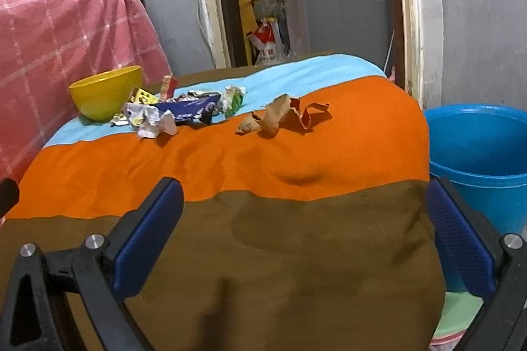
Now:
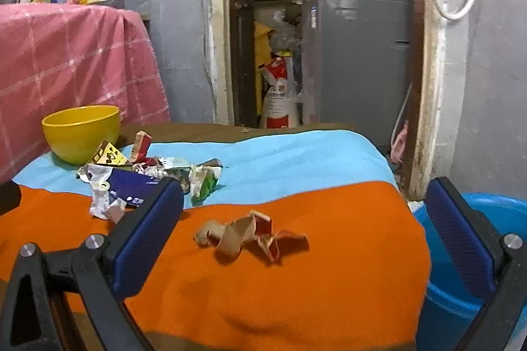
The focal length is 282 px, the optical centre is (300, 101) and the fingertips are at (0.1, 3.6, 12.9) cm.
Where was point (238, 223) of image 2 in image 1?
[275, 103]
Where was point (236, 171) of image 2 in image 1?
[256, 93]
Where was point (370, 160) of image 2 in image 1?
[367, 65]
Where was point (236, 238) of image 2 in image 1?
[274, 117]
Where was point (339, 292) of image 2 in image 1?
[363, 142]
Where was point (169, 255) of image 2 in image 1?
[220, 143]
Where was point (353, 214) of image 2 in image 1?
[361, 94]
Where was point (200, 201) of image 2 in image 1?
[232, 114]
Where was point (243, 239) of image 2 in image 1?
[280, 116]
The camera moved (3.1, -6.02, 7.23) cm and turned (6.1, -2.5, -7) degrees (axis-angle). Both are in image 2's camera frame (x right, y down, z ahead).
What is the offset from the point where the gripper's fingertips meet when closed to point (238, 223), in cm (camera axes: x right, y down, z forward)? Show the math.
Match in image 1: (275, 103)
Lens distortion: too large to triangulate
Depth: about 18.1 cm
Right of the camera: about -4.3 cm
Down from the camera: about 8.6 cm
From the fingertips = (right, down, depth) - fingertips = (-4.3, 8.6, 18.1) - (0.1, 3.6, 12.9) = (-4.4, 5.0, 5.2) cm
Is that point where the fingertips would close? no
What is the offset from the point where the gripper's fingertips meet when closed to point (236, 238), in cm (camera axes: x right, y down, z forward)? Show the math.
Match in image 1: (274, 117)
Lens distortion: too large to triangulate
Depth: about 18.1 cm
Right of the camera: about -4.6 cm
Down from the camera: about 9.9 cm
From the fingertips = (right, down, depth) - fingertips = (-4.6, 9.9, 18.1) - (0.1, 3.6, 12.9) = (-4.7, 6.3, 5.2) cm
Is that point where the fingertips would close? no
